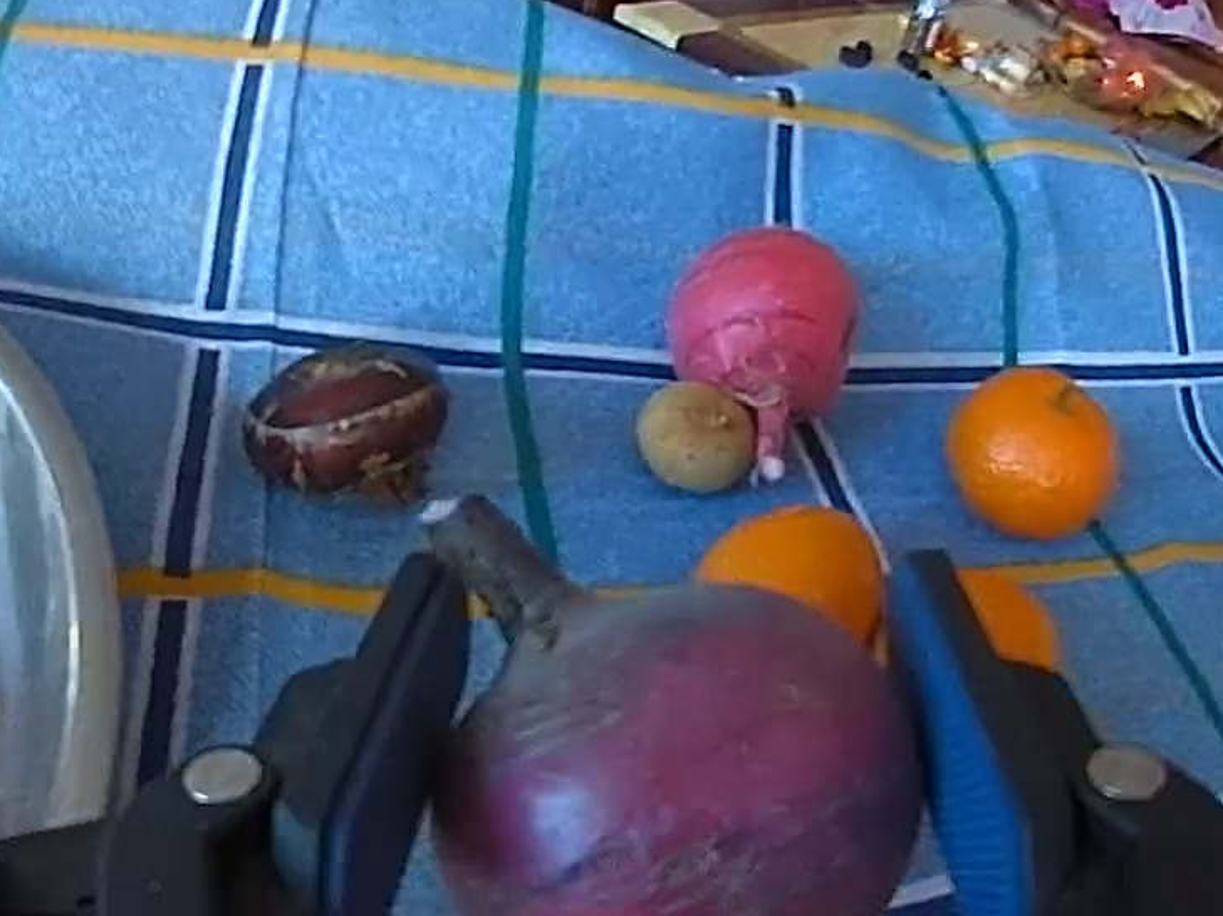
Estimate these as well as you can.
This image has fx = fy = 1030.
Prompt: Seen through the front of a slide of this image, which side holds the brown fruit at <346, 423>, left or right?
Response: left

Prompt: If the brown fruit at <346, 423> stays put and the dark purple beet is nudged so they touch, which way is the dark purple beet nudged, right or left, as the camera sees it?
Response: left

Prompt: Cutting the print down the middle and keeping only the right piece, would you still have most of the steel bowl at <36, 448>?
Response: no

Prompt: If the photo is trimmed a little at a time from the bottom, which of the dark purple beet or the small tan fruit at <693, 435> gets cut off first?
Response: the dark purple beet

